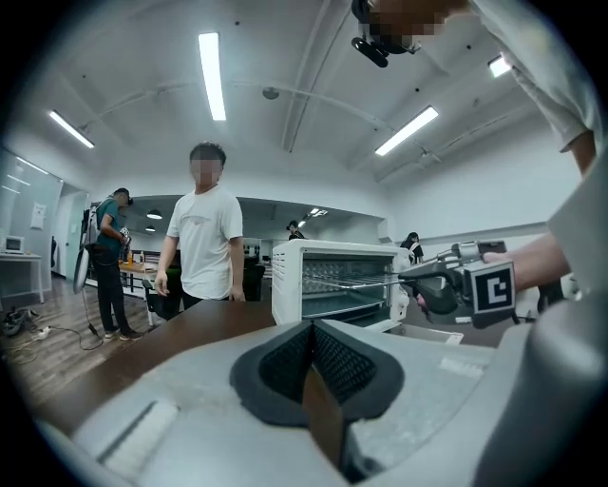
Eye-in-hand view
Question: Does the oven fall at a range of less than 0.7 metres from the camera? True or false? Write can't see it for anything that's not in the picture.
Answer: true

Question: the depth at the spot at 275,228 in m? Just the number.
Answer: 4.65

